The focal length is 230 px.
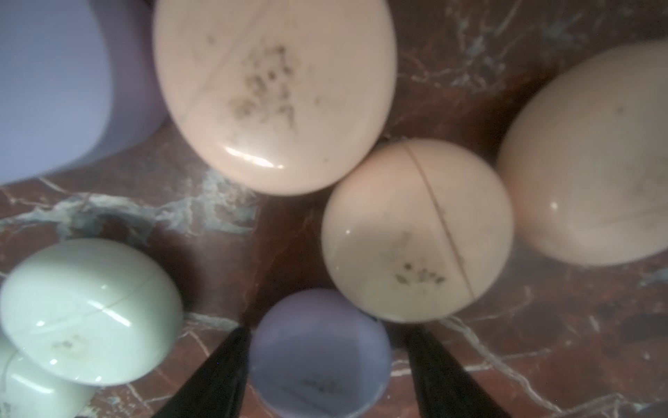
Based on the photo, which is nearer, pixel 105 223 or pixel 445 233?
pixel 445 233

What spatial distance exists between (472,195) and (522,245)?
0.046 meters

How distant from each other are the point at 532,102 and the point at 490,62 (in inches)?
0.55

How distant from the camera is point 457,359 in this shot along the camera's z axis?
0.331 feet

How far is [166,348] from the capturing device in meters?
0.079

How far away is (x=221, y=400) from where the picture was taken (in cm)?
7.4

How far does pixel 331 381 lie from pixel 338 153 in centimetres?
6.9

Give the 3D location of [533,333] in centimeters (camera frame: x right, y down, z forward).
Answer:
(8.4, 4.8, 9.5)

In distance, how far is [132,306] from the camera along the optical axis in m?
0.069

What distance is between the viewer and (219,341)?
9.8 cm

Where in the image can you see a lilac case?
(320, 358)

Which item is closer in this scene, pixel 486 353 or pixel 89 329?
pixel 89 329

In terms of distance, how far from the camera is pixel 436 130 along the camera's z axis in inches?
2.62

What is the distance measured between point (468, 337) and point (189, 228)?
0.376 ft

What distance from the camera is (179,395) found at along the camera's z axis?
6.2cm

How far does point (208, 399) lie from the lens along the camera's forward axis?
6.4 centimetres

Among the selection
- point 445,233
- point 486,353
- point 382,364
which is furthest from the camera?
point 486,353

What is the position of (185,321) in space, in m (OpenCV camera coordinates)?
(-0.057, 0.043, 0.094)
